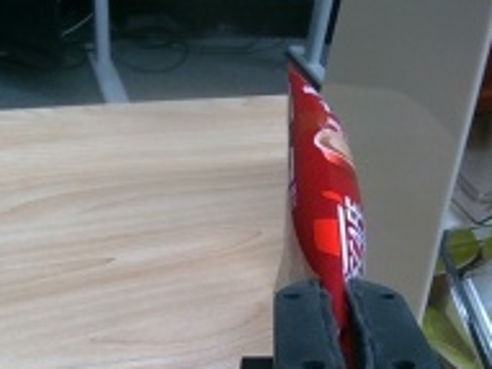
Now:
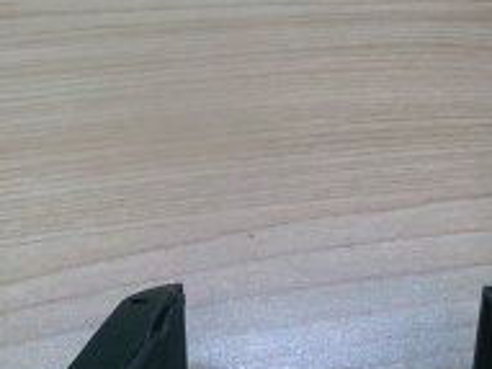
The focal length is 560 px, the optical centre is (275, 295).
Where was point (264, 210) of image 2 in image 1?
out of view
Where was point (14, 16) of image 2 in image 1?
out of view
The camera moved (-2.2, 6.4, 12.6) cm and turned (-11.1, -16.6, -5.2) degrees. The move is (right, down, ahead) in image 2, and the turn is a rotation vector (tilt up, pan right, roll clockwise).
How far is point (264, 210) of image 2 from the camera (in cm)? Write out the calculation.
Same point in image 1: out of view, so can't triangulate
Estimated depth: about 13.2 cm
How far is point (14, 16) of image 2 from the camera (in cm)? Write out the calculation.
Same point in image 1: out of view, so can't triangulate
Estimated depth: about 16.7 cm
